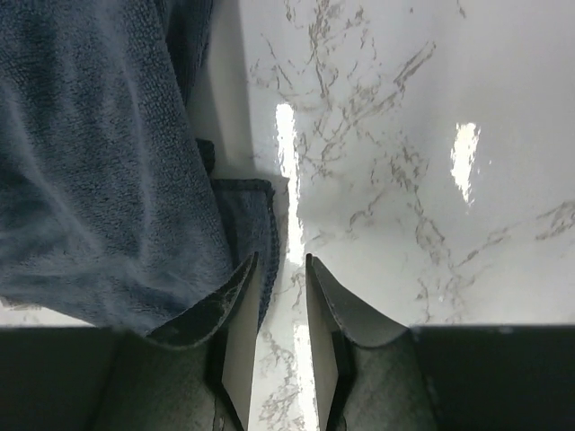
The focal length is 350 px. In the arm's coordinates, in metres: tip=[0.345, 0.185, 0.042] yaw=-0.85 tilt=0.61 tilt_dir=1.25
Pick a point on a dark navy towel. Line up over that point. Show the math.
Dark navy towel: at (120, 233)
Spot straight below the gripper: (302, 237)
Offset right in the image ~ -0.073 m
Offset up in the image ~ 0.009 m
Image right, in the arm's axes = (cos(yaw), sin(yaw)) = (cos(-0.85), sin(-0.85)) = (0.660, -0.751)
Image up, in the arm's axes = (-sin(yaw), cos(yaw)) = (0.751, 0.660)
Move = offset right * image right + offset up * image up = -0.073 * (0.660, -0.751) + 0.009 * (0.751, 0.660) = (-0.041, 0.061) m
Target = tip + move = (0.345, 0.185) + (-0.041, 0.061) = (0.304, 0.246) m
Length of the move = sqrt((-0.041)**2 + 0.061**2) = 0.073 m
Lined up before the move (within 0.02 m)? 0.073 >= 0.02, so no
